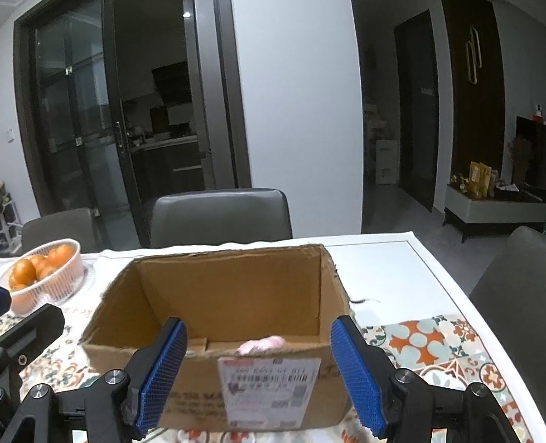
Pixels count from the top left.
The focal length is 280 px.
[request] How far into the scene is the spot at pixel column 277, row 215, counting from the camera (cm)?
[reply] 65.8 centimeters
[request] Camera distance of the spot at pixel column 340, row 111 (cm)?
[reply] 127.3 centimeters
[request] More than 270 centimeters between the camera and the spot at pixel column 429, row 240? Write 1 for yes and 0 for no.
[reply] 0
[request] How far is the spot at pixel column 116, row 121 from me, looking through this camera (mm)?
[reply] 1367 millimeters
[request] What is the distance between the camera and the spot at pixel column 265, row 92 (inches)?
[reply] 49.1 inches
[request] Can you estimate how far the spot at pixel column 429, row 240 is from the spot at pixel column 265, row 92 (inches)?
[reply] 66.7 inches
